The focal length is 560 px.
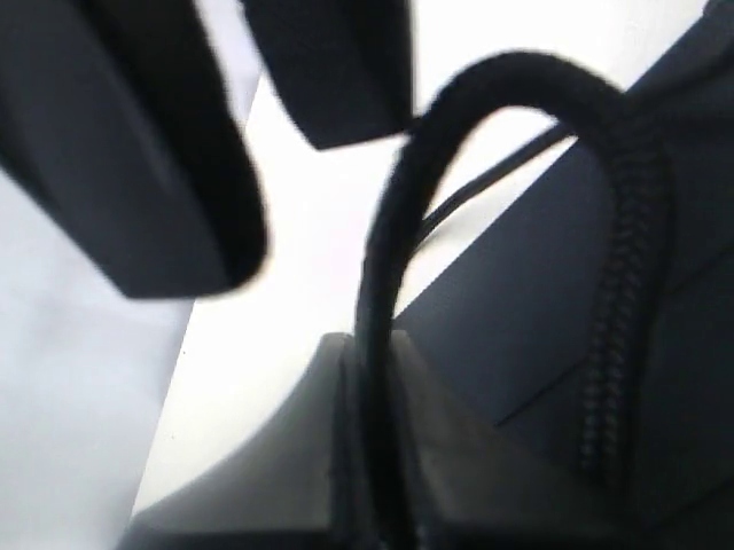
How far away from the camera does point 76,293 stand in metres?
0.473

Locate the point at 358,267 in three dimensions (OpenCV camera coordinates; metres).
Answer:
(-0.004, 0.011, 0.336)

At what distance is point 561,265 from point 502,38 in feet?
0.609

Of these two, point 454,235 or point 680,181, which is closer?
point 680,181

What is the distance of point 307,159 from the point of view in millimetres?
445

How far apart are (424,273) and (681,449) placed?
0.566 feet

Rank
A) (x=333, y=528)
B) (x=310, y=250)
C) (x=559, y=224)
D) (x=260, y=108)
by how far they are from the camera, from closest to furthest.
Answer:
(x=333, y=528) < (x=559, y=224) < (x=310, y=250) < (x=260, y=108)

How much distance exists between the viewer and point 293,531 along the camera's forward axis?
0.168ft

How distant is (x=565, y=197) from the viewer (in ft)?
0.569

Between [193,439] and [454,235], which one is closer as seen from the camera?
[454,235]

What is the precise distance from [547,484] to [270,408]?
315 mm

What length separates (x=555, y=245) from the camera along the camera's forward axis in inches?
6.66

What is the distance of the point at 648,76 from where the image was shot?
166 mm

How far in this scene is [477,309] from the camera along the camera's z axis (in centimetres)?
18.6

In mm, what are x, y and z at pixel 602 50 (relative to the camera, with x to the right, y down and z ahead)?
(104, -87, 249)

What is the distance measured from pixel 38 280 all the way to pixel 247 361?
192mm

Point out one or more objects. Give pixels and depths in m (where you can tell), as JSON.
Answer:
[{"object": "black cord", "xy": [505, 80]}, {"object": "case", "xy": [516, 322], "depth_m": 0.171}]

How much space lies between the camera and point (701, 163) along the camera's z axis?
0.471 feet
